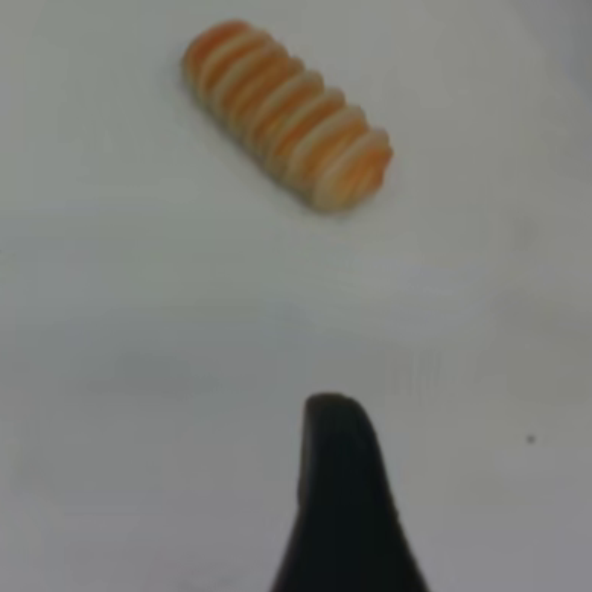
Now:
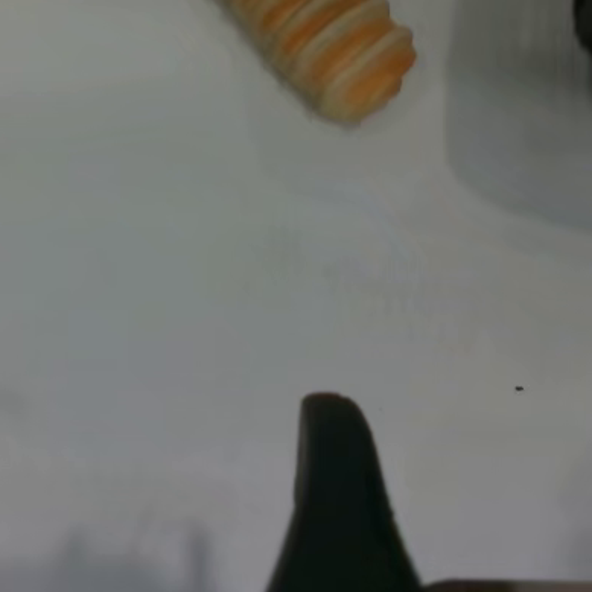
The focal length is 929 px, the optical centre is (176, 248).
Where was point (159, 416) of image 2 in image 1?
[185, 485]
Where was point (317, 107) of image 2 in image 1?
[310, 202]
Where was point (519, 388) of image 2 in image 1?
[527, 441]
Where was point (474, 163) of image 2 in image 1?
[457, 244]
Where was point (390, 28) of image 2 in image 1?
[366, 129]
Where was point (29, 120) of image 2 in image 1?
[52, 231]
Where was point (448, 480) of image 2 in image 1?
[470, 531]
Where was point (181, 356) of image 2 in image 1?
[203, 429]
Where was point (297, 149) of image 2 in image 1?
[295, 241]
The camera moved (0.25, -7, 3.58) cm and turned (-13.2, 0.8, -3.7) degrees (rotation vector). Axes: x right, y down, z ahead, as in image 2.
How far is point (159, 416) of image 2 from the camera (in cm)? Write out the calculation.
In image 1: (185, 485)
Lens distortion: small
Without the rotation = (185, 485) rotated by (13.2, -0.8, 3.7) degrees = (164, 266)
Shift in y = 266 - 416 = -150 px
Pixels from centre = 266 - 248 = 18 px
Depth = (focal length * move down - pixels from centre * move ahead) / shift = (929 * (-7) - 18 * 3.58) / (-150) = (-6503 - 64.44) / (-150) = -6567.44 / (-150) = 43.8 cm
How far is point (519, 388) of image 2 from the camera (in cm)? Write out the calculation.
In image 1: (527, 441)
Lens distortion: small
Without the rotation = (527, 441) rotated by (13.2, -0.8, 3.7) degrees = (498, 245)
Shift in y = 245 - 388 = -143 px
Pixels from centre = 245 - 248 = -3 px
Depth = (focal length * move down - pixels from centre * move ahead) / shift = (929 * (-7) - (-3) * 3.58) / (-143) = (-6503 - (-10.74)) / (-143) = -6492.26 / (-143) = 45.4 cm
